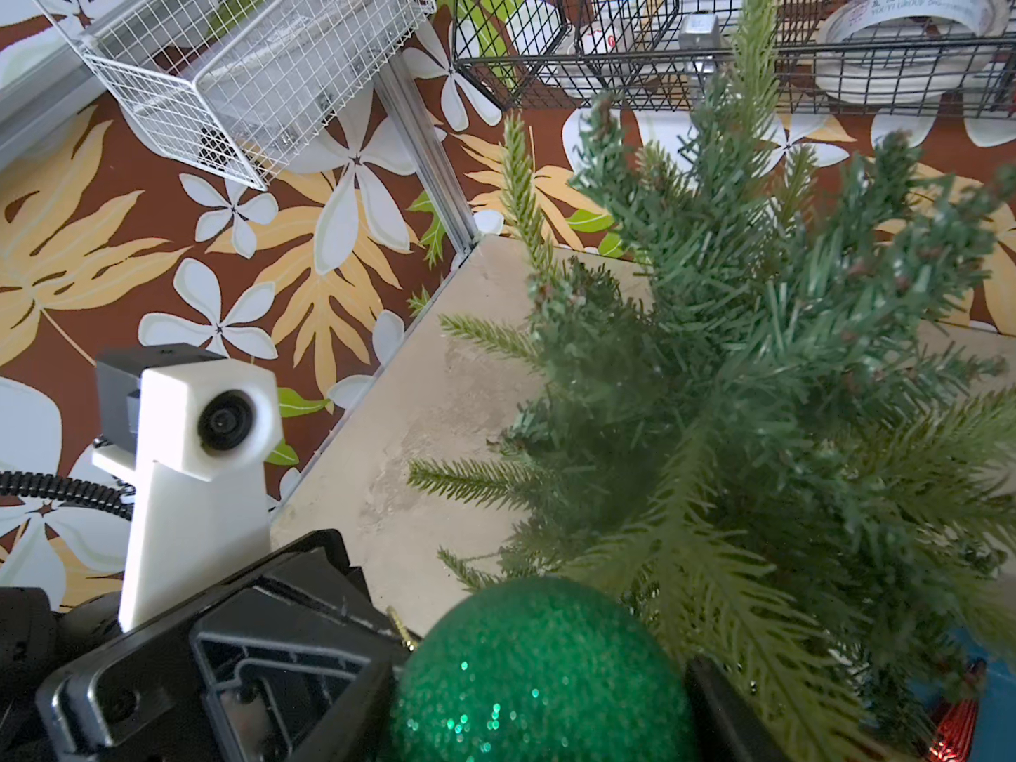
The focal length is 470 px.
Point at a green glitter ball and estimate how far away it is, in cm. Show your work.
Location: (542, 727)
Edge pixels: (392, 710), (689, 710)
Size in pixels = 689 - 392 = 297 px
Real size: about 4.7 cm
Distance = focal length * real size / size in pixels = 470 * 4.7 / 297 = 7.4 cm
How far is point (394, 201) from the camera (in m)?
0.698
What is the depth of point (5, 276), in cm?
40.0
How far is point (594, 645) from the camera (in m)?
0.075
